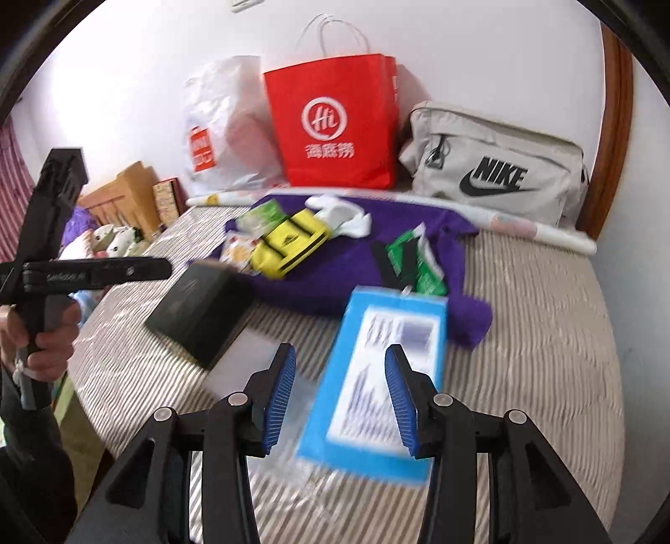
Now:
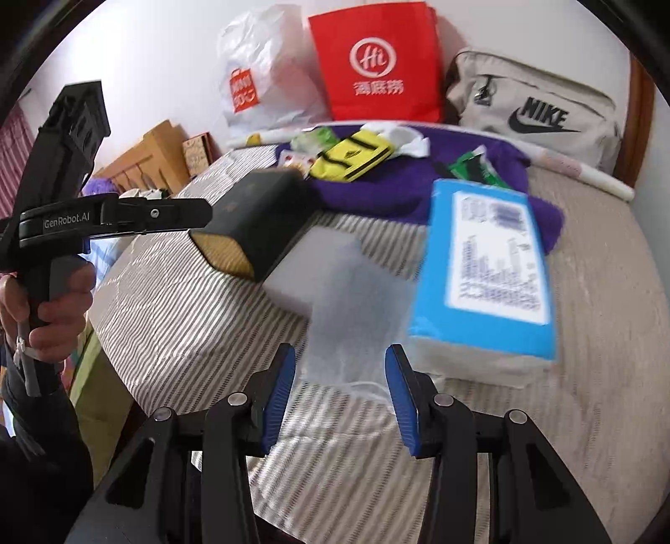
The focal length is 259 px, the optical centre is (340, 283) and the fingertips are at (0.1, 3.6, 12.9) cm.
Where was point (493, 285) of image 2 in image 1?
[377, 418]
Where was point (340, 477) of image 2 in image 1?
[266, 533]
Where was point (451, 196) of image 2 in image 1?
[361, 313]
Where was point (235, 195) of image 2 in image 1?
[178, 294]
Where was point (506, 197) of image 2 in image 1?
[421, 308]
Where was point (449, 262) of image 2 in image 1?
[341, 393]
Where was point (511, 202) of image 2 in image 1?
[425, 315]
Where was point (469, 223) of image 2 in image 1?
[370, 348]
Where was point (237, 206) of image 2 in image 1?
[179, 307]
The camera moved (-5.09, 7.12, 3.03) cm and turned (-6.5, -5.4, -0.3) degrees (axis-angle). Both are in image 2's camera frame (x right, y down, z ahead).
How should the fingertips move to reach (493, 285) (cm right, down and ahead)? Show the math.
In image 1: (377, 418)
Lens distortion: too large to triangulate
Depth ≈ 13.1 cm
Right of the camera ≈ 8.9 cm
Down from the camera ≈ 0.1 cm
Offset = (right, down, depth) − fingertips = (8.9, 0.1, 13.1) − (0.1, 3.6, 12.9) = (8.8, -3.5, 0.2) cm
Is that point where the fingertips would close? no
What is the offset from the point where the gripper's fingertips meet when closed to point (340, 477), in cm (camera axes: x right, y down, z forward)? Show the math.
In image 1: (266, 533)
Lens distortion: too large to triangulate
Depth ≈ 13.4 cm
Right of the camera ≈ 0.0 cm
Down from the camera ≈ 12.6 cm
Offset = (right, down, depth) − fingertips = (0.0, 12.6, 13.4) − (0.1, 3.6, 12.9) = (-0.1, 9.0, 0.5) cm
Is that point where the fingertips would close? no
